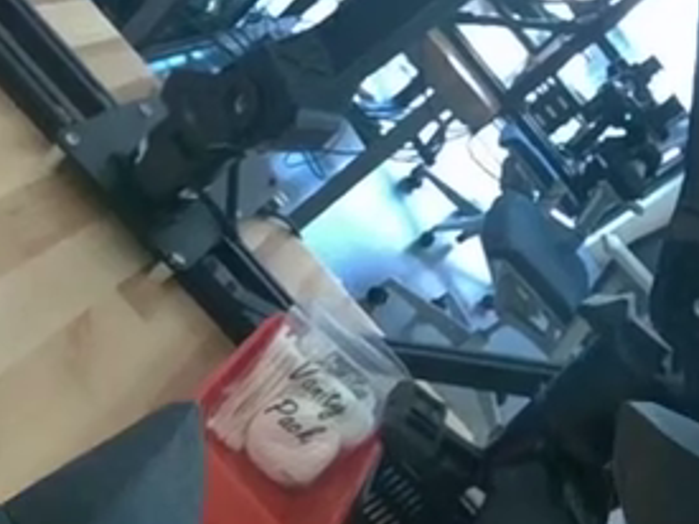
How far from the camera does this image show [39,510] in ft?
0.234

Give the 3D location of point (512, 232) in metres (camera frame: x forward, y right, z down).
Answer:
(2.519, 0.495, -0.087)

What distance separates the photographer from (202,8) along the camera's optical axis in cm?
240.8

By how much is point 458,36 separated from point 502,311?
99.1cm

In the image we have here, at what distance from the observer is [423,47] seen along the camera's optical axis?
1.746 metres

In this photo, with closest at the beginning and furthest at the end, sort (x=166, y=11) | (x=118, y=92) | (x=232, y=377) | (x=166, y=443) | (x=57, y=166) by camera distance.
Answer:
1. (x=166, y=443)
2. (x=232, y=377)
3. (x=57, y=166)
4. (x=118, y=92)
5. (x=166, y=11)

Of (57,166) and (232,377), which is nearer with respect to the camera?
(232,377)

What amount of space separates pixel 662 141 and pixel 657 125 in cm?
4.1

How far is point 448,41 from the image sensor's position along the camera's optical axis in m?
1.823

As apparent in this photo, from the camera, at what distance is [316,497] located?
0.511 meters

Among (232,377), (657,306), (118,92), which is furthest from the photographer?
(118,92)

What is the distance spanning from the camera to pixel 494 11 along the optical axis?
8.380 ft

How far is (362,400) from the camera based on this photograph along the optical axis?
0.527 metres

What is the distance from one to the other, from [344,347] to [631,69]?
2.024 metres

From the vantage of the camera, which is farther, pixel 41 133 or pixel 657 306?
pixel 41 133

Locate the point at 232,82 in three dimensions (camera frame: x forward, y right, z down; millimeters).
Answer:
(531, -75, -114)

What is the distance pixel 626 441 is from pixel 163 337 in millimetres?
470

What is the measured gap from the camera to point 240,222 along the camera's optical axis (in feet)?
2.312

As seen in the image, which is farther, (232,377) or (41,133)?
(41,133)

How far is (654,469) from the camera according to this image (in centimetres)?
9.4

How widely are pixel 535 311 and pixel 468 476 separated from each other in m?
2.039

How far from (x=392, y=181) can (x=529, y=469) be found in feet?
10.362

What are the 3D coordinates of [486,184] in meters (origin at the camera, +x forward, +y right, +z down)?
(3.579, 0.592, -0.332)
